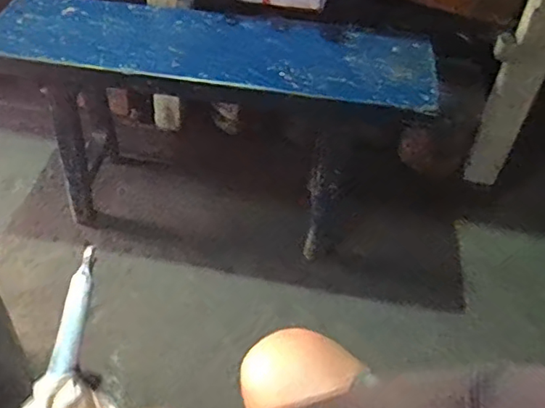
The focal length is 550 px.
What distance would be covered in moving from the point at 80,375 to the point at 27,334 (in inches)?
23.73

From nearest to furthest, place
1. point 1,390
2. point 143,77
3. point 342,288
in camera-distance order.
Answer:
1. point 1,390
2. point 143,77
3. point 342,288

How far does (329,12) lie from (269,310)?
2.235 feet

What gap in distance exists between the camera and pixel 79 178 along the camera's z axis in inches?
45.35

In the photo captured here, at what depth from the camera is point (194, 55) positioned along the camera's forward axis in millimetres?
968

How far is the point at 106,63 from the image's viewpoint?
92.9cm

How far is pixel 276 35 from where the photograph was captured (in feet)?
3.31

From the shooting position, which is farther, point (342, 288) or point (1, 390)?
point (342, 288)

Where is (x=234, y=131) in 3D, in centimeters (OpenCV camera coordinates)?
(-10.0, -18.5, 137.1)

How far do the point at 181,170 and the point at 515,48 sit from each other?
0.80 meters

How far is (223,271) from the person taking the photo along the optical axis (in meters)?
1.22

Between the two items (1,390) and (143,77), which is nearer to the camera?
(1,390)

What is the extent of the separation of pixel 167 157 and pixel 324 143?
39.5 centimetres

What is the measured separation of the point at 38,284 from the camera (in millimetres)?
1137

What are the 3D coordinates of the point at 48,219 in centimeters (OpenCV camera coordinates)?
(-51.9, 3.4, 125.3)

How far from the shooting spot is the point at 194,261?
125.2 centimetres

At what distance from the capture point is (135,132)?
135.3cm

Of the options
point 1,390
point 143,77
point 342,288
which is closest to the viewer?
point 1,390

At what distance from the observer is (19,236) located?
4.003 ft

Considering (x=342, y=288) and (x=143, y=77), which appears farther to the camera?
(x=342, y=288)

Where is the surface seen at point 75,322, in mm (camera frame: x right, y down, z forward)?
(-194, 113, 552)

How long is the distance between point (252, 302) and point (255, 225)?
17.7cm

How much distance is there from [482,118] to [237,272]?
62.6cm
